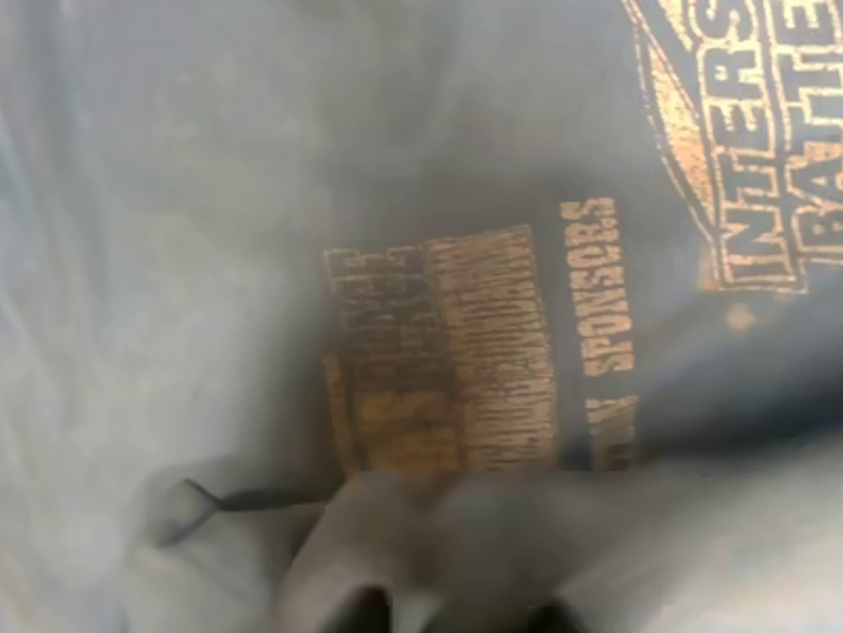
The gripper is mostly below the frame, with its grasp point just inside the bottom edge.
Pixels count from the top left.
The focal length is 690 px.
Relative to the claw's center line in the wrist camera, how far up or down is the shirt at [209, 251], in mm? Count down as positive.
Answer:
-27
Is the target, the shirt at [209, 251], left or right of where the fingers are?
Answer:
left
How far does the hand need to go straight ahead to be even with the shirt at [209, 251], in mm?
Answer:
95
